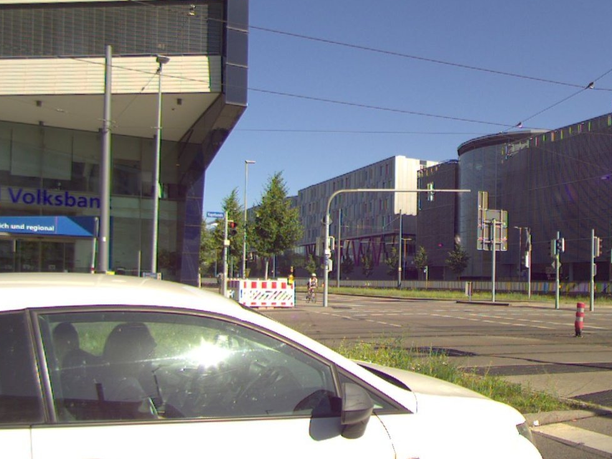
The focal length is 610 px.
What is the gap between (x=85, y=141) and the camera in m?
34.0

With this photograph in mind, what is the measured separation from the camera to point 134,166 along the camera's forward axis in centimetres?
3882

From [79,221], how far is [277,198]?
11252 mm

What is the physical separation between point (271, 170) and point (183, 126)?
642cm

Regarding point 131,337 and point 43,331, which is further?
point 131,337

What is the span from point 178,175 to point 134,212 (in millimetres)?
3249

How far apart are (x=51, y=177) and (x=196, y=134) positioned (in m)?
7.40

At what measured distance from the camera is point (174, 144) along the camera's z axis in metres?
35.5

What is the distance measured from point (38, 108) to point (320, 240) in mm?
14373

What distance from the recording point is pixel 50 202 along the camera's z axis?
35378mm

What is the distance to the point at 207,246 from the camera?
55658 millimetres

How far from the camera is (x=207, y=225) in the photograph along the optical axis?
56034mm

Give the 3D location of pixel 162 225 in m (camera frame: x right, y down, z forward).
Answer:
(-8.71, -0.18, 39.69)

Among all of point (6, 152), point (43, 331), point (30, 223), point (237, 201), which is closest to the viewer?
point (43, 331)

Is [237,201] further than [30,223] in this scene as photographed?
Yes

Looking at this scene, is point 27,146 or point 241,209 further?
point 241,209

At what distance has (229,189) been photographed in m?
46.3

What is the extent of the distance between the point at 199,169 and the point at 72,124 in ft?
22.6

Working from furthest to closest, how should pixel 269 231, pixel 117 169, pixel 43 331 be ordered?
pixel 117 169 → pixel 269 231 → pixel 43 331

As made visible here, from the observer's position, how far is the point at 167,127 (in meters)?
33.0

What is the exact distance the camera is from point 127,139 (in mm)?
34631

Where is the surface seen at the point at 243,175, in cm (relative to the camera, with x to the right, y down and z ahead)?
(-400, -335, 4161)

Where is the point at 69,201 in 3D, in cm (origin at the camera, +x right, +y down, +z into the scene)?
(-1182, -128, 3313)
